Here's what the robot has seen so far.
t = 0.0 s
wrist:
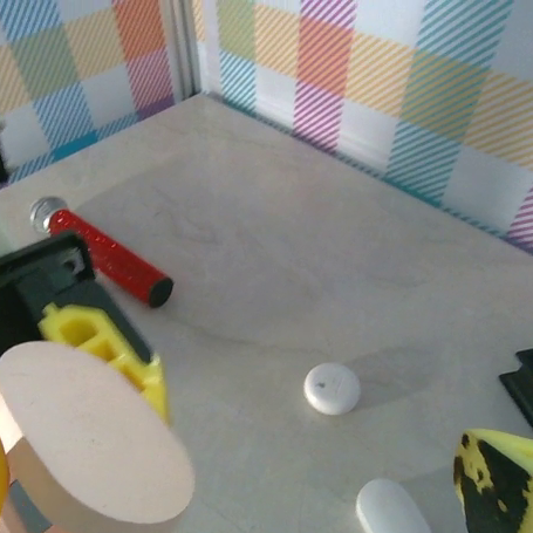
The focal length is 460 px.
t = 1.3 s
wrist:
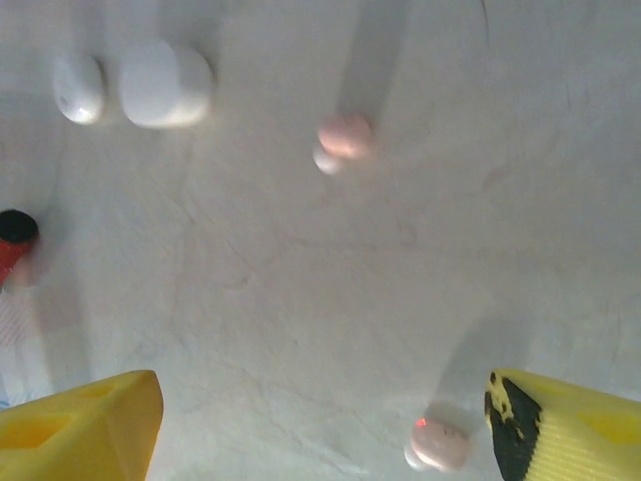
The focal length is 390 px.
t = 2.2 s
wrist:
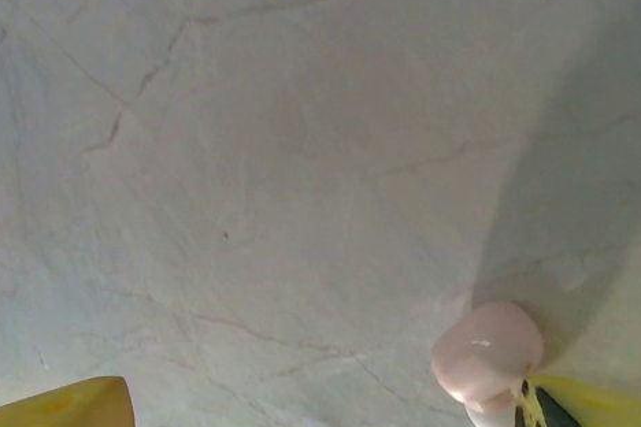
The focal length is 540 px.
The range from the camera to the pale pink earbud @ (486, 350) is 101 millimetres.
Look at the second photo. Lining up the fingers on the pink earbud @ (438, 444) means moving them 46 millimetres right and 65 millimetres down.
